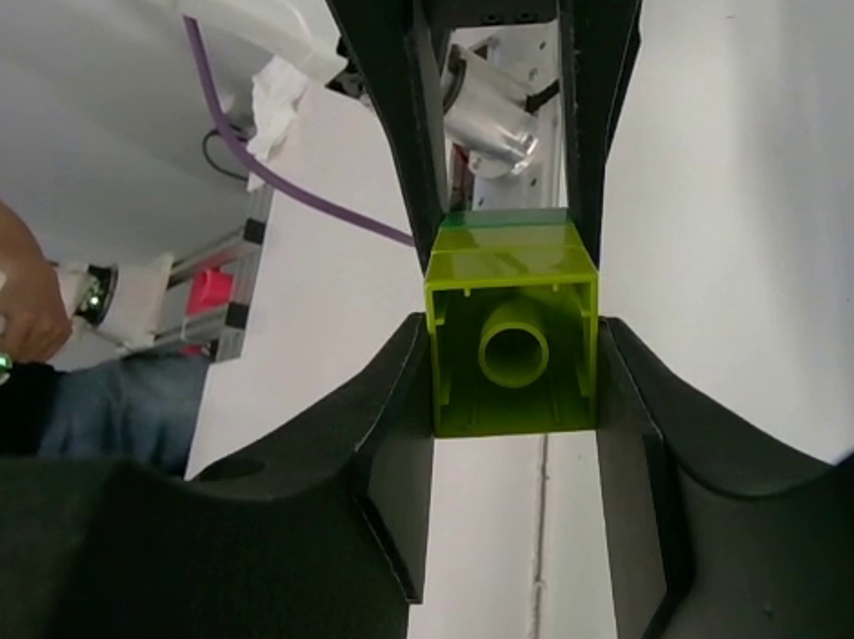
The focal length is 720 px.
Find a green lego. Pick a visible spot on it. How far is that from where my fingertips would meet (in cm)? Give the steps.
Where the fingertips would meet: at (517, 334), depth ≈ 14.9 cm
Green lego: at (511, 280), depth ≈ 12.8 cm
Ahead = object depth − fingertip depth = 12.8 − 14.9 = -2.1 cm
Right of the fingertips ≈ -0.1 cm
Down from the fingertips ≈ -1.3 cm
Distance = √(ahead² + right² + down²) = √((-2.1)² + (-0.1)² + (-1.3)²) = 2.5 cm
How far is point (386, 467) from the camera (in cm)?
8.1
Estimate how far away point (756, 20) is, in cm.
42.9
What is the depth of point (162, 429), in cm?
98.7
